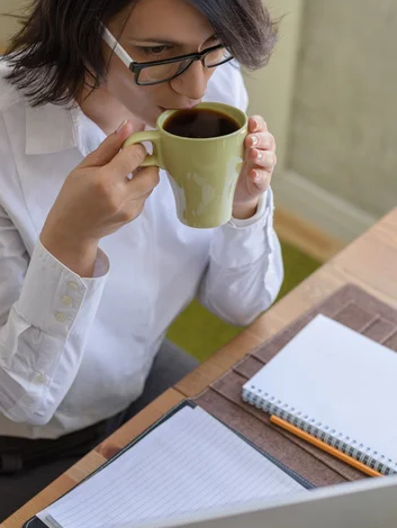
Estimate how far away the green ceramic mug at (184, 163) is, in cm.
102.1
